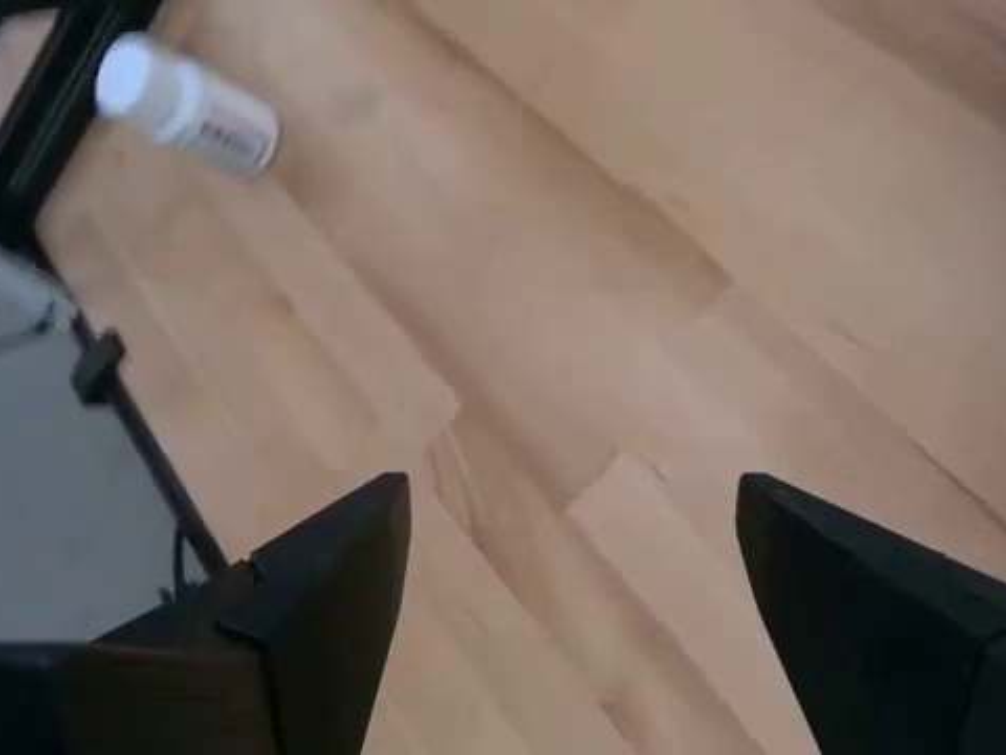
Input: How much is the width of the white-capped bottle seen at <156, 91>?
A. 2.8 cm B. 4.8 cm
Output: B
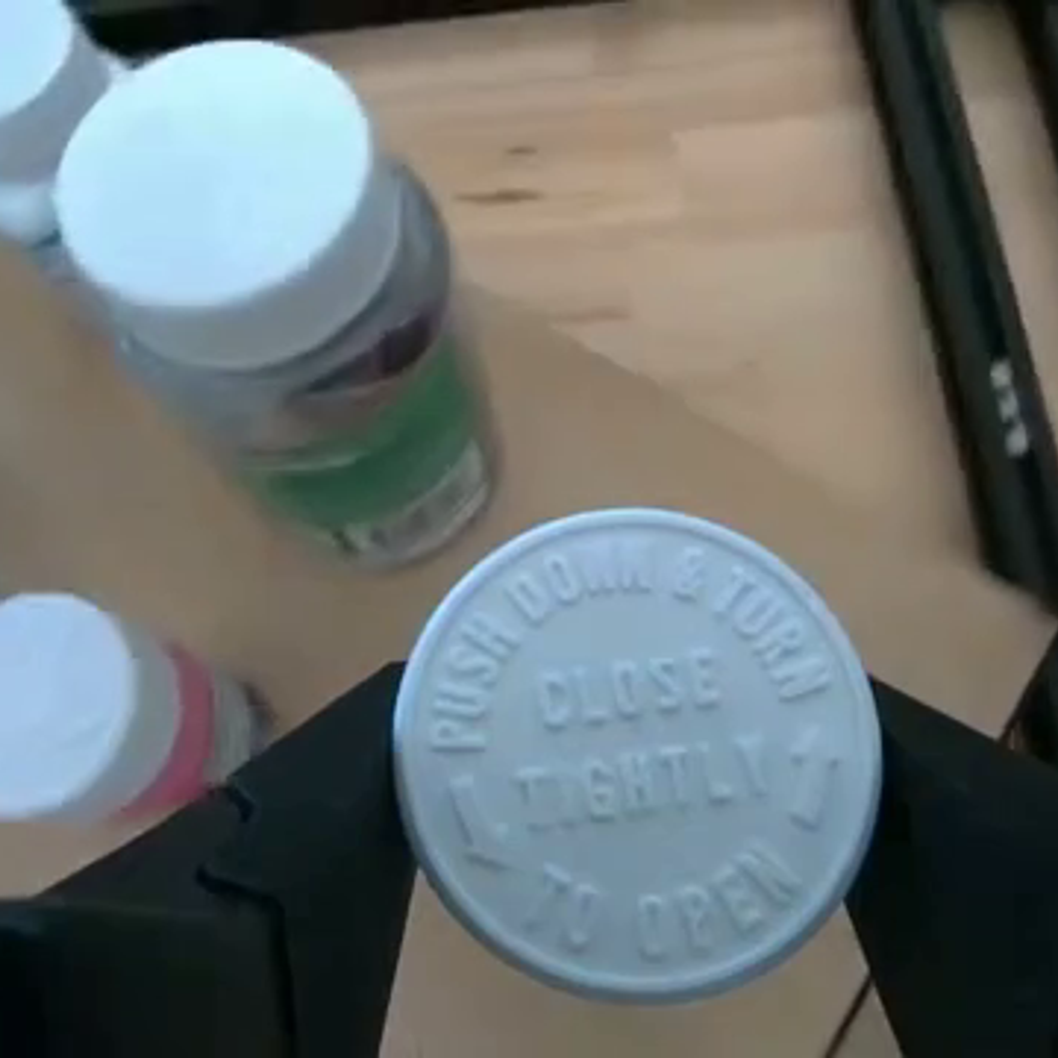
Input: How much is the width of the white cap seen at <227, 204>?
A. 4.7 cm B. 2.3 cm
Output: A
